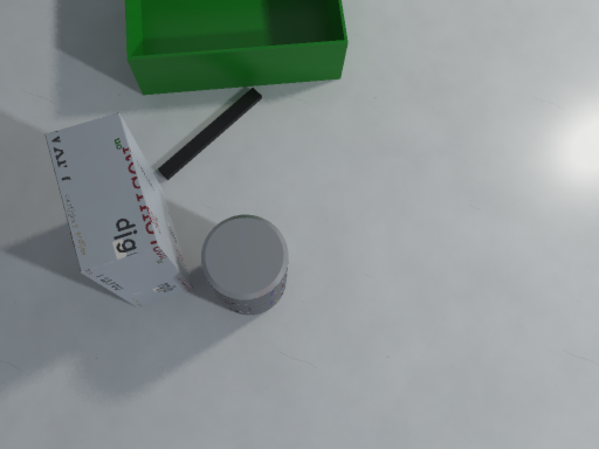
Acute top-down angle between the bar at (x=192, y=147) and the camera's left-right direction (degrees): 45
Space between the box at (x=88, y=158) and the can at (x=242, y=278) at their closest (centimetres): 2
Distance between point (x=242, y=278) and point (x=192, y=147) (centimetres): 20
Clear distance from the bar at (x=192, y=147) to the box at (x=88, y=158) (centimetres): 1
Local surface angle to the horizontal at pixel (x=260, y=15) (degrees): 0
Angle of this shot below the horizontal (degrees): 74
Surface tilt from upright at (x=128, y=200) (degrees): 90
